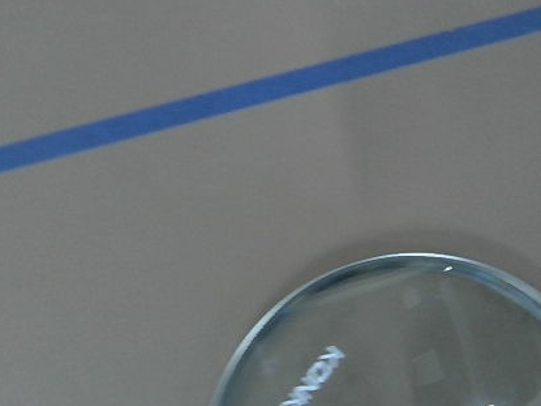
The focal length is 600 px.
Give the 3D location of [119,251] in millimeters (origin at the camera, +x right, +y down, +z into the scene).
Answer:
(-62, 20, 256)

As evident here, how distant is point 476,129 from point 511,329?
0.088 meters

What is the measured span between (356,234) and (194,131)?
0.264ft

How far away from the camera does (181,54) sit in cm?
25.0

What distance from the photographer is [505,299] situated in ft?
0.848

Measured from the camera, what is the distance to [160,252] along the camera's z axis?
0.256 m

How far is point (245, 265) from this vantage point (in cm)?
25.7

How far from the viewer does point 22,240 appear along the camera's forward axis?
255 mm

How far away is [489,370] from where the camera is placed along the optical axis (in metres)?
0.261

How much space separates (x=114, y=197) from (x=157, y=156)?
0.024 metres

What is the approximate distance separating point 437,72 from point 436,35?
0.051ft

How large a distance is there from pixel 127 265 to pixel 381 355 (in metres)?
0.113

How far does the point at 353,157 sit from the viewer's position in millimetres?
254

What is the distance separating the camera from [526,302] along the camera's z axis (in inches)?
10.17

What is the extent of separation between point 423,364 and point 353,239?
6.2 cm

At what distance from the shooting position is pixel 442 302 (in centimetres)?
25.9

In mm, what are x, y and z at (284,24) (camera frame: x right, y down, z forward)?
(6, -75, 249)

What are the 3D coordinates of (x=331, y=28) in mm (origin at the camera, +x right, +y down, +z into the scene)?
(26, -73, 250)
